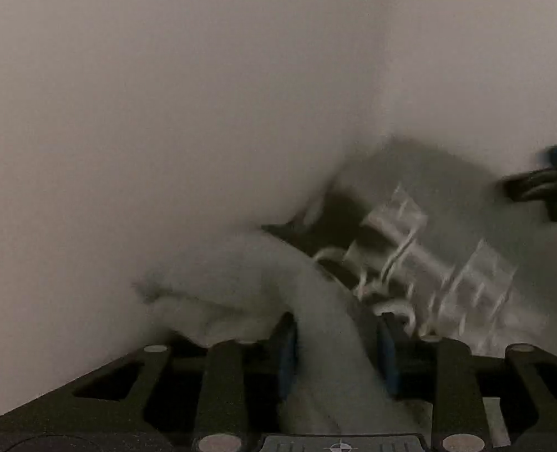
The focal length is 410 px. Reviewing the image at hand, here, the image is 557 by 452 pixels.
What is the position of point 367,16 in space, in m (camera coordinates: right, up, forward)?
(0.070, 0.176, 0.309)

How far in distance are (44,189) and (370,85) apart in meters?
0.288

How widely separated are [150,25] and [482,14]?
27.7cm

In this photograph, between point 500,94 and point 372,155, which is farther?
point 372,155

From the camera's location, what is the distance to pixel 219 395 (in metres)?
0.078

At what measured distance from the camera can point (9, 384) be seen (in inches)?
6.91

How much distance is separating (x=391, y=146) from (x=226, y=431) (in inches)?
13.52

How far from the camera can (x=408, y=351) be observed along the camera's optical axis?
9.8 centimetres

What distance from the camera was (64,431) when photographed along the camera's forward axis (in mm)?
63

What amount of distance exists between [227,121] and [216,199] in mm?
49

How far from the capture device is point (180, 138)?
21.9 cm

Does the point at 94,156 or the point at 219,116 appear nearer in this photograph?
the point at 94,156

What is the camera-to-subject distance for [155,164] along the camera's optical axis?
0.211 metres

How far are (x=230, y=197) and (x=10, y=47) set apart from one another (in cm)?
16.9

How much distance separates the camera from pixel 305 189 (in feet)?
1.092

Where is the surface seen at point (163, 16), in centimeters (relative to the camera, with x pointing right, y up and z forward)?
(-5.9, 10.0, 17.8)

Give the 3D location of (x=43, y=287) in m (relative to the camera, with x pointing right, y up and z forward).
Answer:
(-0.118, -0.030, 0.180)

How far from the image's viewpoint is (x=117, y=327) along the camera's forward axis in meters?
0.227

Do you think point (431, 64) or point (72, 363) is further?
point (431, 64)

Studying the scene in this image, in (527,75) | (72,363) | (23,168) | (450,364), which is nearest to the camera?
(450,364)

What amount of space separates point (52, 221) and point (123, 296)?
0.068 m

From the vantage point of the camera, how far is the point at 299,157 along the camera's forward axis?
1.020 feet

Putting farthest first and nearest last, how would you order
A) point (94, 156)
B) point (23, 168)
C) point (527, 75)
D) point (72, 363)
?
point (527, 75) > point (72, 363) > point (94, 156) > point (23, 168)
